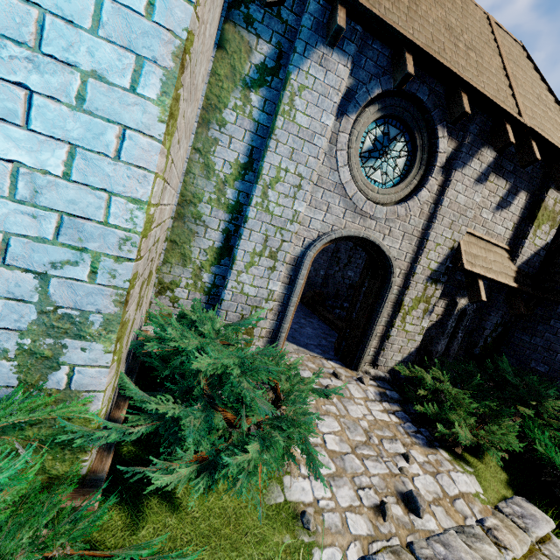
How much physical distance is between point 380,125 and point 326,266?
6.63 metres

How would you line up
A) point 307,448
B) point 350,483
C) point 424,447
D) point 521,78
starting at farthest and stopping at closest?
point 521,78 > point 424,447 > point 350,483 > point 307,448

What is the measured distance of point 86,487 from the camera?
2.06 m

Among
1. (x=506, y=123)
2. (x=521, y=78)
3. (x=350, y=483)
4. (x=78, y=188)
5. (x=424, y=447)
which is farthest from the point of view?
(x=521, y=78)

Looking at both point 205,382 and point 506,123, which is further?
point 506,123

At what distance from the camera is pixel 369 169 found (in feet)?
18.2

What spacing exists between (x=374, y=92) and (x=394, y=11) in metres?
1.18

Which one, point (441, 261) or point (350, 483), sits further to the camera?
point (441, 261)

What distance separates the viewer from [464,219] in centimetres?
612

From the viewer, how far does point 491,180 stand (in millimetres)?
6355

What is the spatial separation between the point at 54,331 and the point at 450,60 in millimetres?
6941

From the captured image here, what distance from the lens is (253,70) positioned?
4.37 m

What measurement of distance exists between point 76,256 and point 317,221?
4.12 m

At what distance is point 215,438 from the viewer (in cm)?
247

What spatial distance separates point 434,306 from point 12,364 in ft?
23.2

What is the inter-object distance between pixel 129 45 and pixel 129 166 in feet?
2.05

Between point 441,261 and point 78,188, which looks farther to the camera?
point 441,261

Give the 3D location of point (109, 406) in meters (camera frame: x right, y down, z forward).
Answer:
(-1.48, 1.10, 2.44)

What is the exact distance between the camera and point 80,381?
187cm

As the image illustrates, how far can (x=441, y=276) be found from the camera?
20.8 feet

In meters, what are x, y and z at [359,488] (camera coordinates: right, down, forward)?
(0.97, 2.57, 3.44)

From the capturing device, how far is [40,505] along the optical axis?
1.79m

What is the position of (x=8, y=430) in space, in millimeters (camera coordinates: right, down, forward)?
(-1751, 973, 1805)
